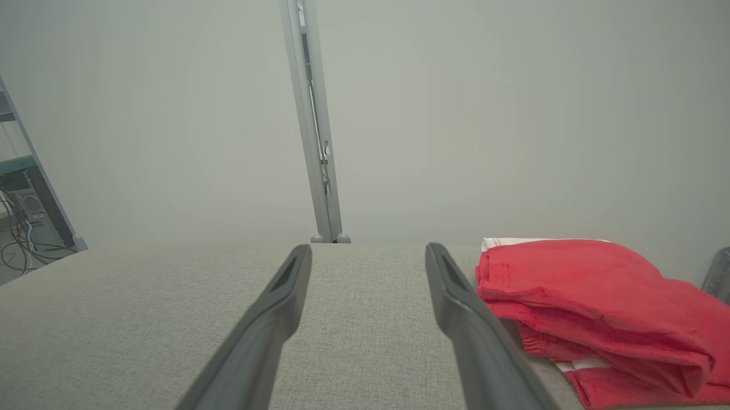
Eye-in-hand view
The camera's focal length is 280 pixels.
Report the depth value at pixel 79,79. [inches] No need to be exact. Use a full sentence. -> The depth at pixel 79,79 is 30 inches.
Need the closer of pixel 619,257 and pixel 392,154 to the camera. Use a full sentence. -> When pixel 619,257 and pixel 392,154 are compared by distance to the camera, the closer is pixel 619,257.
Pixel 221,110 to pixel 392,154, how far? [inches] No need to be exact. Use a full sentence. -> Between pixel 221,110 and pixel 392,154, the distance is 18 inches.
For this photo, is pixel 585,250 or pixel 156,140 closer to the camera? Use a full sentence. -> Comparing how far pixel 585,250 and pixel 156,140 are from the camera, the nearer is pixel 585,250.
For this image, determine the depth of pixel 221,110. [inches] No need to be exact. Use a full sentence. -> The camera's distance to pixel 221,110 comes out to 29 inches.
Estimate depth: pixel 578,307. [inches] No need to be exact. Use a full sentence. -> The camera is separated from pixel 578,307 by 8 inches.
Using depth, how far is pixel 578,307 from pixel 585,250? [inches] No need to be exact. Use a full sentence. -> The segment joining pixel 578,307 and pixel 585,250 has a length of 5 inches.
